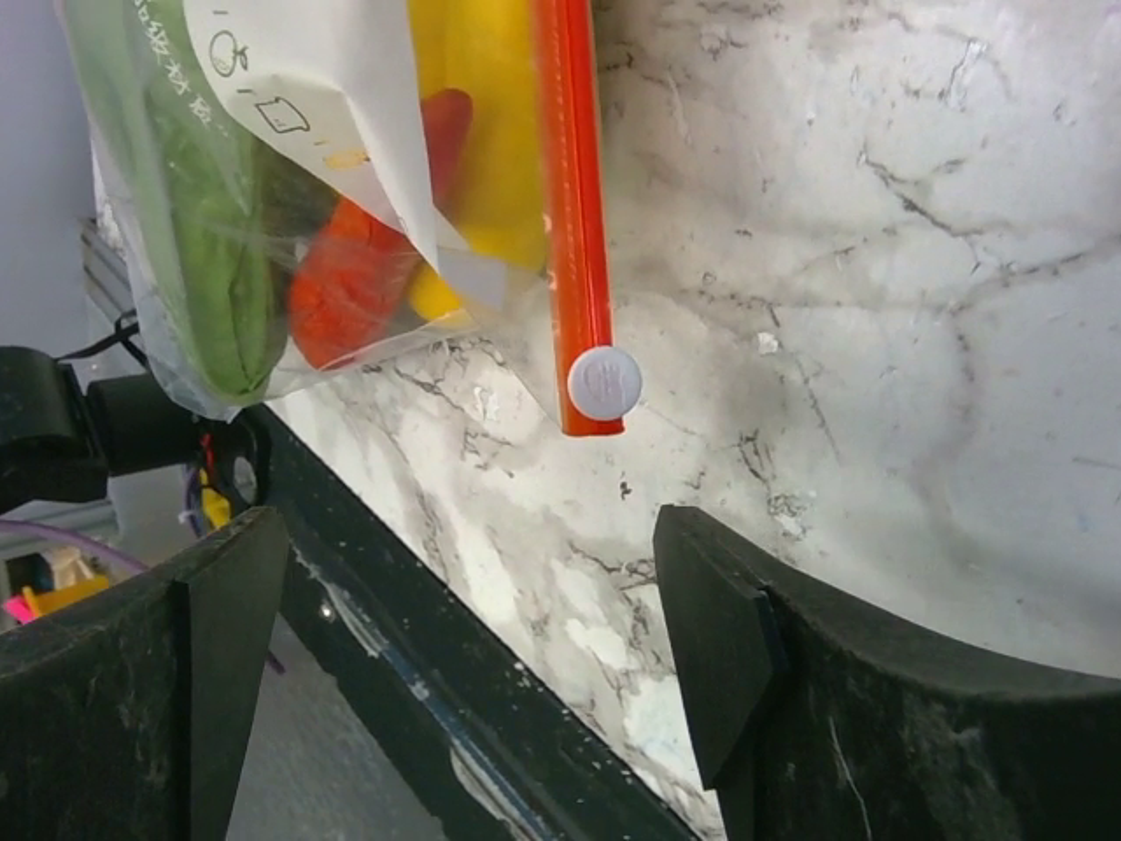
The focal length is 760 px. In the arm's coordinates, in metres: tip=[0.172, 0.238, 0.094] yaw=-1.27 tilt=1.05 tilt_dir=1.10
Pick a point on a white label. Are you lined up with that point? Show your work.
White label: pixel (307, 62)
Going straight down, the gripper lands at: (722, 449)
Offset right in the picture ≈ -0.034 m
Offset up in the picture ≈ 0.087 m
Picture right, in the arm's axes = (cos(yaw), sin(yaw)) = (cos(-1.27), sin(-1.27)) = (0.296, -0.955)
Picture up, in the arm's axes = (-sin(yaw), cos(yaw)) = (0.955, 0.296)
Move = offset right × picture right + offset up × picture up = -0.034 × (0.296, -0.955) + 0.087 × (0.955, 0.296) = (0.073, 0.058) m
New position = tip + move = (0.172, 0.238) + (0.073, 0.058) = (0.245, 0.296) m
Length of the move = √(0.073² + 0.058²) = 0.093 m
Lined up (within 0.02 m)? 0.093 ≥ 0.02, so no
